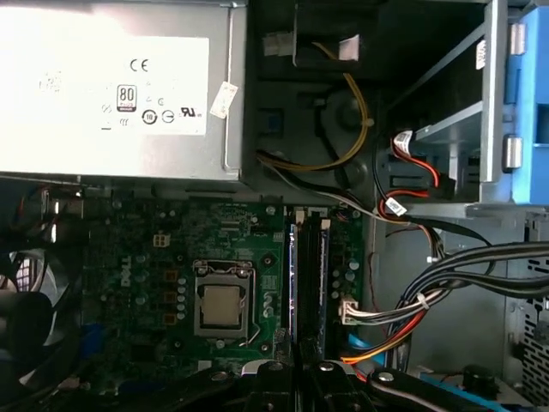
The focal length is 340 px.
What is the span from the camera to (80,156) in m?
0.15

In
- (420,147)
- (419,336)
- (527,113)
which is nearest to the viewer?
(527,113)

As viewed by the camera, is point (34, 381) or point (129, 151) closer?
point (129, 151)

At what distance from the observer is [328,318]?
28.4 cm

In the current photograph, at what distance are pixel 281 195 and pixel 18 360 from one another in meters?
0.21

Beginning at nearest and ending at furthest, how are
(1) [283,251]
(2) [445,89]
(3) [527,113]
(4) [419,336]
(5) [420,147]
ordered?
(3) [527,113] → (2) [445,89] → (5) [420,147] → (1) [283,251] → (4) [419,336]

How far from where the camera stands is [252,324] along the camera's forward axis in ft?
0.95

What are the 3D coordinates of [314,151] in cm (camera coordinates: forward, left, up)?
(30.0, -3.6, 5.2)

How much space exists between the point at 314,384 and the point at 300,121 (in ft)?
0.78

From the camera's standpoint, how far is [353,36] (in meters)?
0.15

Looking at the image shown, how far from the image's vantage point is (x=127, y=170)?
0.488 ft

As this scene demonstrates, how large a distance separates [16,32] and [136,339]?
0.24 m

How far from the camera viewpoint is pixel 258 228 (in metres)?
0.29

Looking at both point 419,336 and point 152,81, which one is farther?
point 419,336

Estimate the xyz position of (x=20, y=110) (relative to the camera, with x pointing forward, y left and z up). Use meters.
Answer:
(0.148, 0.111, 0.044)

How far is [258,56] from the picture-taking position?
0.24m

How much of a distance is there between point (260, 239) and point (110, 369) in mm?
172

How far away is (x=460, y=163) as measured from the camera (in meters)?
0.29

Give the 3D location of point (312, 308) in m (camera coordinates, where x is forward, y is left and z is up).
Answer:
(0.278, -0.032, -0.080)

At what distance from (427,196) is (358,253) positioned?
0.09 metres

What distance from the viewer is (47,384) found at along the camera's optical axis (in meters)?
0.21

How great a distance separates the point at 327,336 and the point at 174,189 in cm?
17.9

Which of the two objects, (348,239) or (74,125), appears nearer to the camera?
(74,125)
